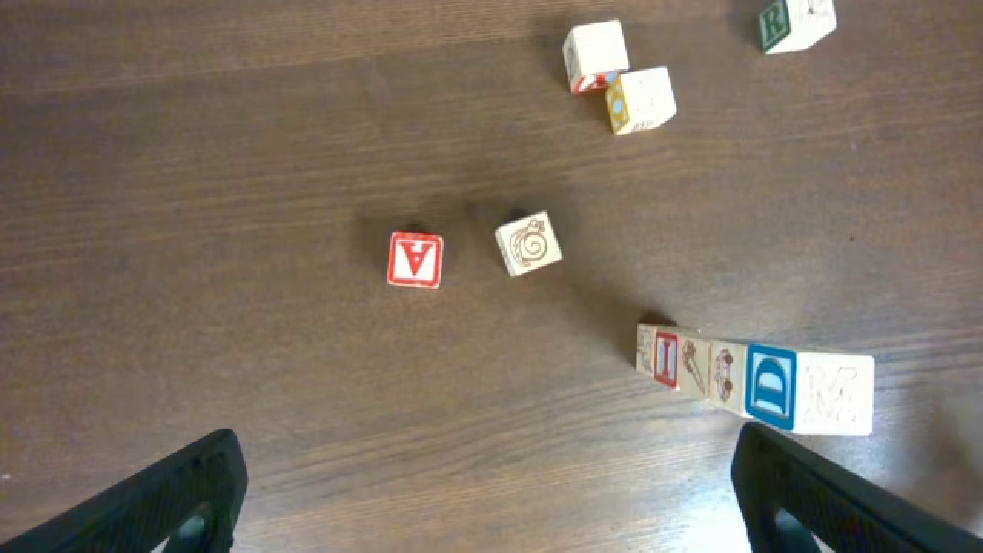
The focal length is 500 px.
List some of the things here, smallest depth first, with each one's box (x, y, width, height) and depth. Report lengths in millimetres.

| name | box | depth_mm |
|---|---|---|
| wooden alphabet block | [793, 352, 81, 83] | 179 |
| wooden alphabet block | [745, 344, 52, 88] | 191 |
| wooden alphabet block | [708, 339, 40, 77] | 221 |
| wooden alphabet block | [677, 330, 34, 71] | 251 |
| wooden alphabet block | [654, 329, 26, 61] | 285 |
| wooden alphabet block | [387, 232, 57, 57] | 289 |
| wooden alphabet block | [495, 212, 67, 64] | 295 |
| wooden alphabet block | [564, 20, 64, 74] | 302 |
| wooden alphabet block | [605, 68, 72, 67] | 302 |
| wooden alphabet block | [636, 324, 21, 55] | 313 |

